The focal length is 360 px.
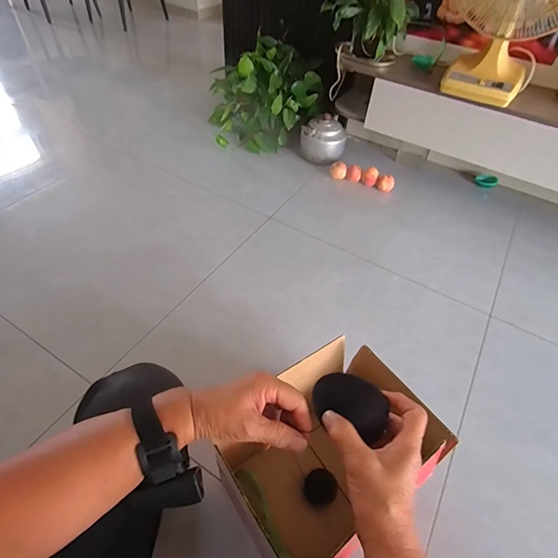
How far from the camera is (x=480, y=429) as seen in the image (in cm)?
90.1

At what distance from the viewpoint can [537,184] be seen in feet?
4.60

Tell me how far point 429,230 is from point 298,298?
631 millimetres

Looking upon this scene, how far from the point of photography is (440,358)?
1.01 m

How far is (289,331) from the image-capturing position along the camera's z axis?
1.02m

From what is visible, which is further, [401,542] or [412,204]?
[412,204]

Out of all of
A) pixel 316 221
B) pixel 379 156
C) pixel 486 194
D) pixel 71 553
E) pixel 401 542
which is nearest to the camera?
pixel 401 542

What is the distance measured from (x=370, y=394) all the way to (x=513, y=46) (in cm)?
144.9

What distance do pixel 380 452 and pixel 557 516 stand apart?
72.6cm

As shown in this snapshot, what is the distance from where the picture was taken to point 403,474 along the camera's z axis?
12.71 inches

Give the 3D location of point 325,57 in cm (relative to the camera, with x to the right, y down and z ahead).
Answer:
(21.0, -98.6, 162.7)

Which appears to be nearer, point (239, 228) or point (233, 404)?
point (233, 404)

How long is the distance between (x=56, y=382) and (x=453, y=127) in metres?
1.58

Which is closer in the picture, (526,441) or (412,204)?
(526,441)

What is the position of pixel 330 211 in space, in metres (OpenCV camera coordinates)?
(0.204, -0.264, 1.432)

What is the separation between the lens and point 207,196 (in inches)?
56.36

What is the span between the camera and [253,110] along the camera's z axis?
5.292 feet

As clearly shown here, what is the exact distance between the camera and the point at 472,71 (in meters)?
1.27

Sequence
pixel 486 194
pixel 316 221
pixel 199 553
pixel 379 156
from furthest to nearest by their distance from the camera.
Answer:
pixel 379 156, pixel 486 194, pixel 316 221, pixel 199 553

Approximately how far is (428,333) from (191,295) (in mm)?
699

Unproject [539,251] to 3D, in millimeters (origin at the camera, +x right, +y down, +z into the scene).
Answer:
(946, -99, 1325)

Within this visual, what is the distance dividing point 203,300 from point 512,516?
2.935ft

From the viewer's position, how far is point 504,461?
0.85 m
